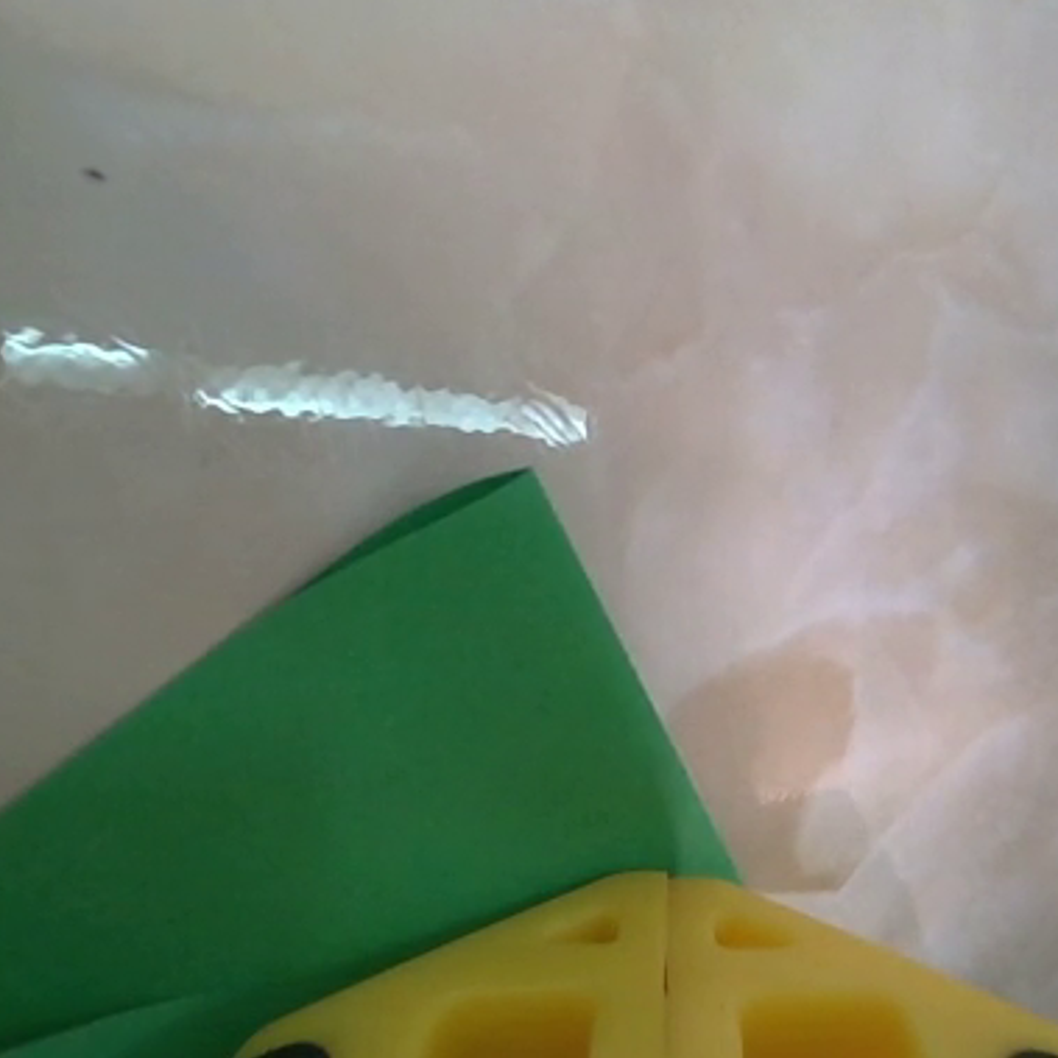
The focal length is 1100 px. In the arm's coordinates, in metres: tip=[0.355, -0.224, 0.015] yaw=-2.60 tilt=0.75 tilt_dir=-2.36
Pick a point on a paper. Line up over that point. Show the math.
Paper: pixel (344, 777)
Going straight down, the gripper lands at: (656, 924)
Error right in the picture: about -0.027 m
Error up in the picture: about 0.025 m
Picture right, in the arm's axes = (cos(yaw), sin(yaw)) = (cos(-2.60), sin(-2.60)) = (-0.857, -0.516)
Picture up, in the arm's axes = (-sin(yaw), cos(yaw)) = (0.516, -0.857)
Move = error right * picture right + error up * picture up = -0.027 * (-0.857, -0.516) + 0.025 * (0.516, -0.857) = (0.036, -0.007) m
Target = tip + move = (0.355, -0.224) + (0.036, -0.007) = (0.391, -0.231) m
Length of the move = sqrt(0.036^2 + (-0.007)^2) = 0.037 m
Lined up already (within 0.02 m)? 0.037 >= 0.02, so no
